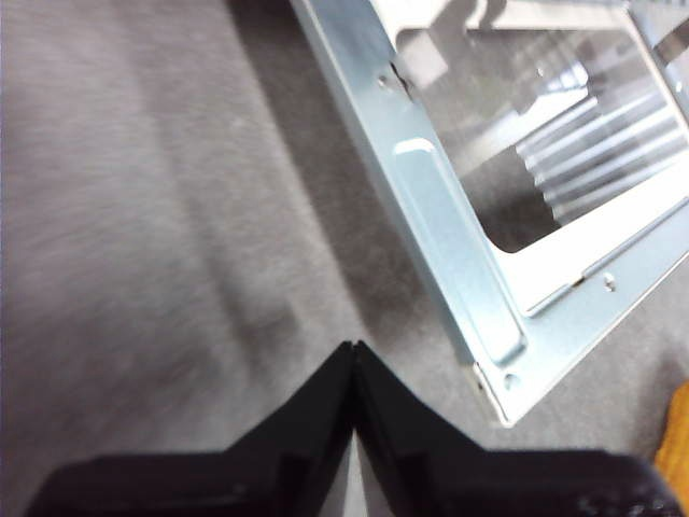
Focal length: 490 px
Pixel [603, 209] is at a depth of 212 mm.
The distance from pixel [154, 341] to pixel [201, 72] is 95 mm.
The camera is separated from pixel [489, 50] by 283 mm.
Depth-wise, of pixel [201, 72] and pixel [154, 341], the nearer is pixel [154, 341].
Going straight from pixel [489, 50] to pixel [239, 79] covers 167 mm.
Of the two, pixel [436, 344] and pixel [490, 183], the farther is pixel [490, 183].
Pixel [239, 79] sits 181 mm from the camera.
